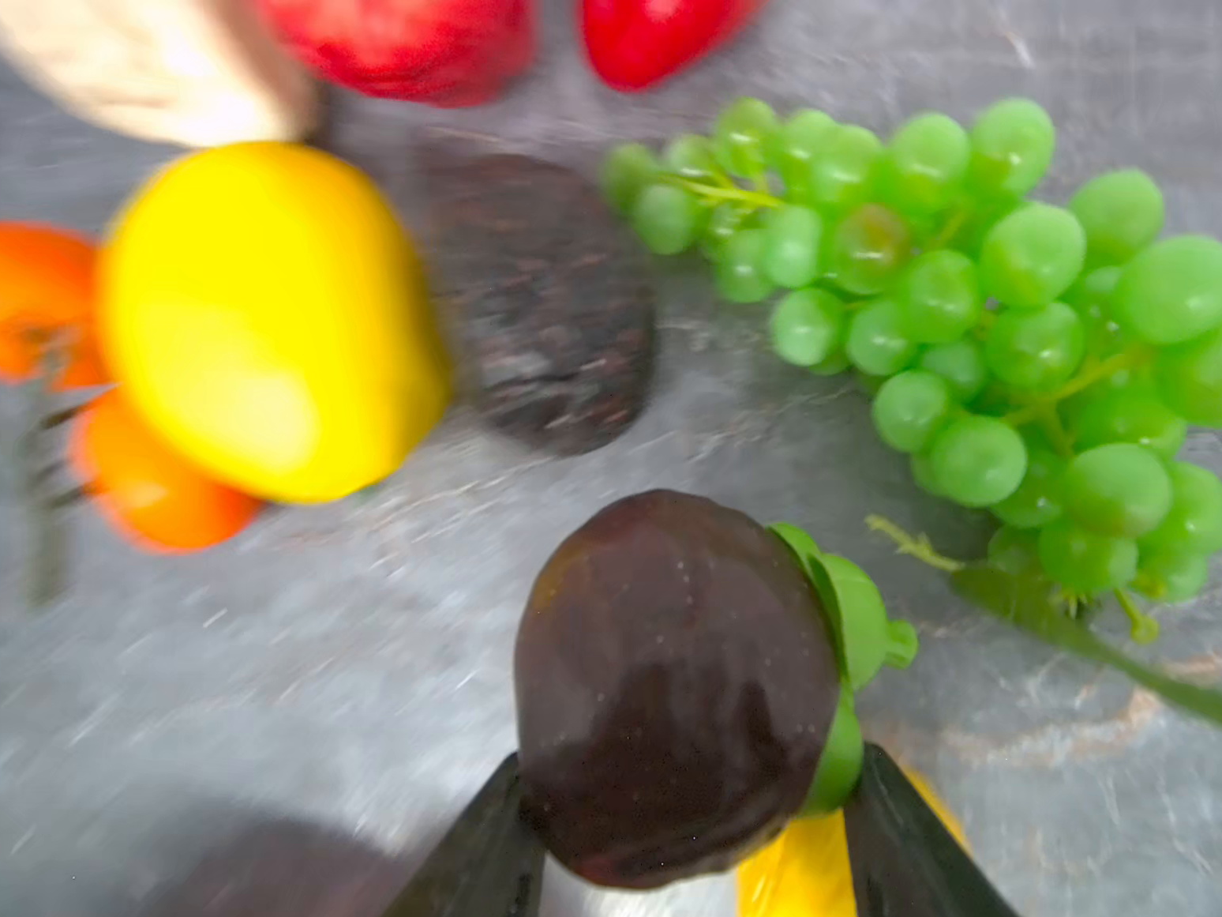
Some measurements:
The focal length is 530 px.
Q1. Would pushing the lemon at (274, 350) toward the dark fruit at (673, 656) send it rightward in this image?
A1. yes

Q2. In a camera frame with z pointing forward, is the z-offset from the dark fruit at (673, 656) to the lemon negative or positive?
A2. positive

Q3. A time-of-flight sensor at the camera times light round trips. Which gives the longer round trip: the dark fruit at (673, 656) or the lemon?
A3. the lemon

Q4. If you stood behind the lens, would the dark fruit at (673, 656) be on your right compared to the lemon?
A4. yes

